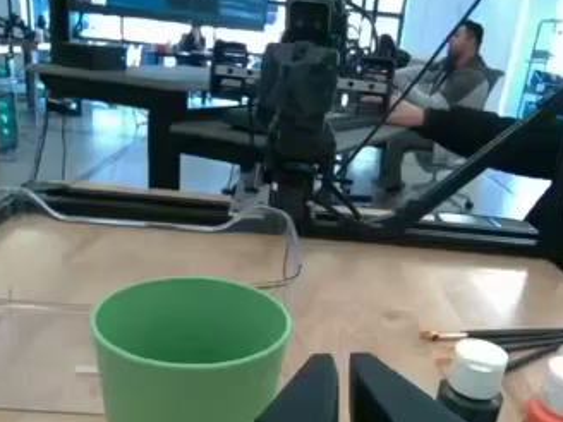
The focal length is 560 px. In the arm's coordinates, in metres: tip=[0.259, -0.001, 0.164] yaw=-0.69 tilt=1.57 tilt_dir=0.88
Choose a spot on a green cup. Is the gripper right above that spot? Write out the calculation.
Green cup: pixel (191, 331)
Where the gripper would land: below the picture
Offset right in the picture ≈ -0.051 m
Offset up in the picture ≈ 0.153 m
Picture right, in the arm's axes = (cos(yaw), sin(yaw)) = (cos(-0.69), sin(-0.69)) = (0.771, -0.637)
Picture up, in the arm's axes = (-sin(yaw), cos(yaw)) = (0.637, 0.771)
Move = offset right × picture right + offset up × picture up = -0.051 × (0.771, -0.637) + 0.153 × (0.637, 0.771) = (0.058, 0.150) m
New position = tip + move = (0.259, -0.001) + (0.058, 0.150) = (0.317, 0.149) m
Length of the move = √(0.058² + 0.150²) = 0.161 m
Lined up (within 0.02 m)? 0.161 ≥ 0.02, so no
